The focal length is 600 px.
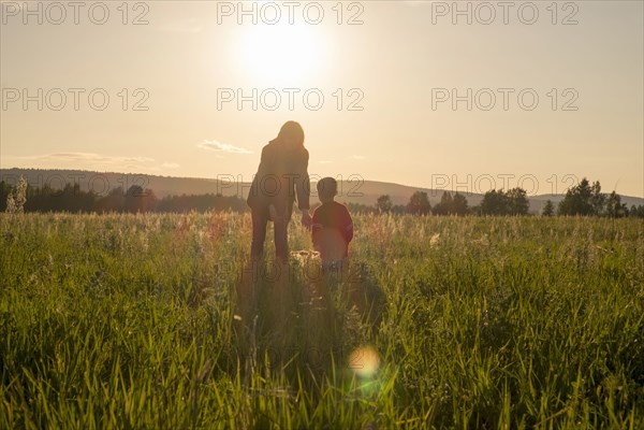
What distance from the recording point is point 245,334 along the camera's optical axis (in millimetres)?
4293

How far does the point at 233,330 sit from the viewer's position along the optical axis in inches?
175

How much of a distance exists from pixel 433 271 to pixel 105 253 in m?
4.81

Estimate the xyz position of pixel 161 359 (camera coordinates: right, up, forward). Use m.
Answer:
(-0.85, -0.76, 3.19)

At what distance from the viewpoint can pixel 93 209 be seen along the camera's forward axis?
77562 millimetres

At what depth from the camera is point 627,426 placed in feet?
9.42

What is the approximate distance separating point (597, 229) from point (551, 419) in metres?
14.1

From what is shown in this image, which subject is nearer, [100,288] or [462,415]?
[462,415]

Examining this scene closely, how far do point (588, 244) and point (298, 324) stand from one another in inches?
145

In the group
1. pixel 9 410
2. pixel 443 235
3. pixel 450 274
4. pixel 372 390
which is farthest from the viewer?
pixel 443 235

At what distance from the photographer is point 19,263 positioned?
6.62 meters

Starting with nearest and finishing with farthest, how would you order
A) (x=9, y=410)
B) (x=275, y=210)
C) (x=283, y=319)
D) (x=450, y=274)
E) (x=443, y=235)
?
(x=9, y=410) < (x=283, y=319) < (x=450, y=274) < (x=275, y=210) < (x=443, y=235)

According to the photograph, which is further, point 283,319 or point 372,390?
point 283,319

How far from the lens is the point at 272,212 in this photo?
8.23 m

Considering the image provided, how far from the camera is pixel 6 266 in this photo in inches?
250

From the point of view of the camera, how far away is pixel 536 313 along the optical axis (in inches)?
178

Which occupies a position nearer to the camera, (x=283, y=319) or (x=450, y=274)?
(x=283, y=319)

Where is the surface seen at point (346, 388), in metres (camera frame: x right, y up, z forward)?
(0.13, -0.91, 3.18)

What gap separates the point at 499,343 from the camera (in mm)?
3928

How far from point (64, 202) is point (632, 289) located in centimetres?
8027

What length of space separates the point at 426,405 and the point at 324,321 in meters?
1.89

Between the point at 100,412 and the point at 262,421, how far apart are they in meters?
0.85

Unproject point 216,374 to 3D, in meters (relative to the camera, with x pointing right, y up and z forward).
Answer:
(-0.64, -0.97, 3.66)
